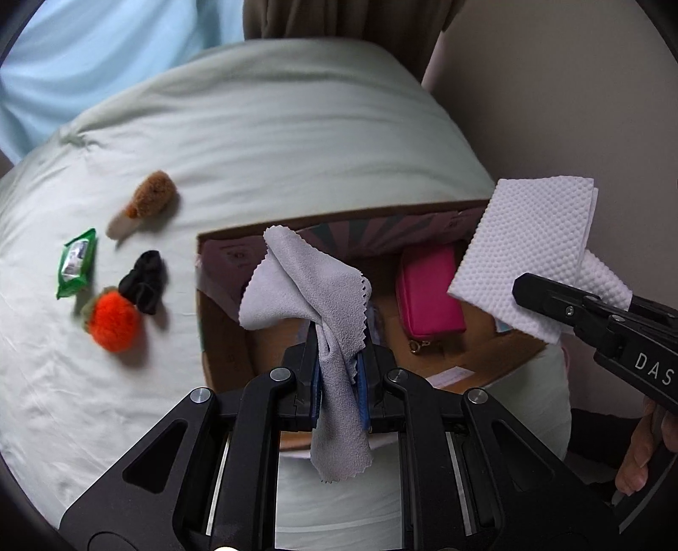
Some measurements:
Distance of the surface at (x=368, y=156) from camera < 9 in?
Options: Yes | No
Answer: No
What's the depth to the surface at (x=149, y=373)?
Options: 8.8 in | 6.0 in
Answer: 8.8 in
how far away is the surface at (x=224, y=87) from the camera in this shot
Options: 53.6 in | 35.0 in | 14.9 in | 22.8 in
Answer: 14.9 in
